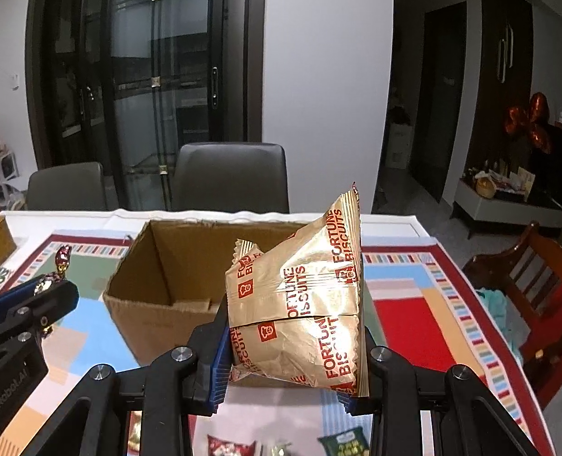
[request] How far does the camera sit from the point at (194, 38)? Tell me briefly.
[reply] Looks like 113 centimetres.
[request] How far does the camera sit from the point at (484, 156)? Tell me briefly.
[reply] Looks like 195 centimetres.
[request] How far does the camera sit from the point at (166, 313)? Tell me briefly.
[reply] Looks like 22 centimetres.
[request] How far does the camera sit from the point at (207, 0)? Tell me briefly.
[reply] Looks like 102 centimetres.
